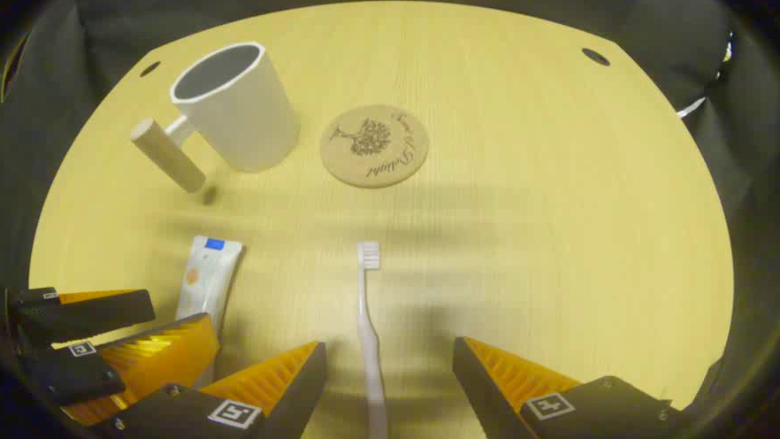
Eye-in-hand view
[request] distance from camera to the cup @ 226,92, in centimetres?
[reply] Roughly 15.0 centimetres.
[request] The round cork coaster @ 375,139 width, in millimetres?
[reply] The round cork coaster @ 375,139: about 99 millimetres.
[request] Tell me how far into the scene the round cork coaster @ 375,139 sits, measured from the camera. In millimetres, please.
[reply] Roughly 253 millimetres from the viewpoint.
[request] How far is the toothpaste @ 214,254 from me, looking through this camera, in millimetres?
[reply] Approximately 210 millimetres.
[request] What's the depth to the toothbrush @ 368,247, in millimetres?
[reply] Depth: 220 millimetres.
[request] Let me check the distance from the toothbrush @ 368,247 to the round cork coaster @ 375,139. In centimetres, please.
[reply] ~11.4 centimetres
